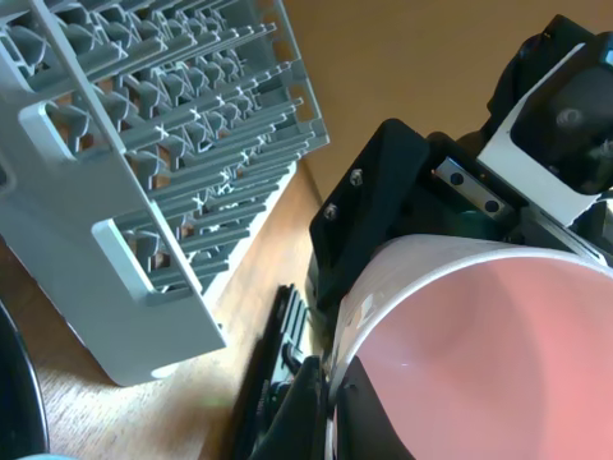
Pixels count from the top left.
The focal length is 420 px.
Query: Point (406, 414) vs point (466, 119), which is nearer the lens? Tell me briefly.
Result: Point (406, 414) is the nearer one.
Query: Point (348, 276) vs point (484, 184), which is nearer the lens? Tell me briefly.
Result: Point (348, 276) is the nearer one.
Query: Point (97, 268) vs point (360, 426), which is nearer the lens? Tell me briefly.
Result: Point (360, 426) is the nearer one.
